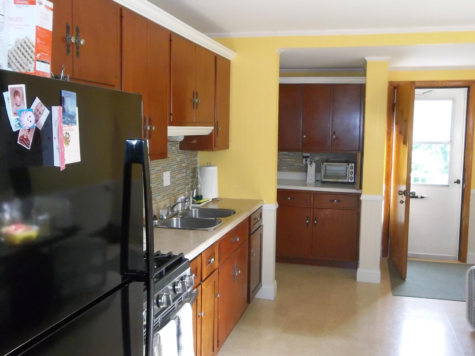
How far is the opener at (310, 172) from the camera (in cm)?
542.9
